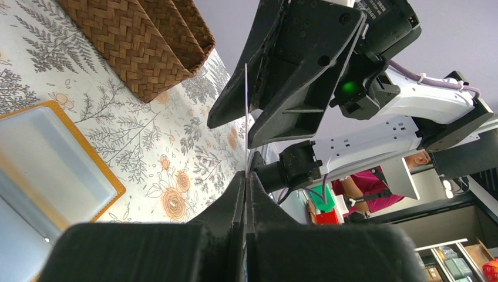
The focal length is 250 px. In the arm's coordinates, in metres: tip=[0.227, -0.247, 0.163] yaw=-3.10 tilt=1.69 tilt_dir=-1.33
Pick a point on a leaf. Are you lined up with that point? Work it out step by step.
Leaf: pixel (154, 192)
Where the gripper would land if lowered vertically: (89, 244)
Offset right in the picture ≈ 0.044 m
Offset up in the picture ≈ 0.092 m
Picture right, in the arm's axes = (cos(yaw), sin(yaw)) = (cos(-3.10), sin(-3.10)) = (-0.999, -0.042)
Picture up, in the arm's axes = (-sin(yaw), cos(yaw)) = (0.042, -0.999)
Move = offset right × picture right + offset up × picture up = 0.044 × (-0.999, -0.042) + 0.092 × (0.042, -0.999) = (-0.040, -0.094) m
Goal = tip + move = (0.227, -0.247) + (-0.040, -0.094) = (0.187, -0.341) m
Length of the move = √((-0.040)² + (-0.094)²) = 0.102 m
Lined up (within 0.02 m)? 0.102 ≥ 0.02, so no
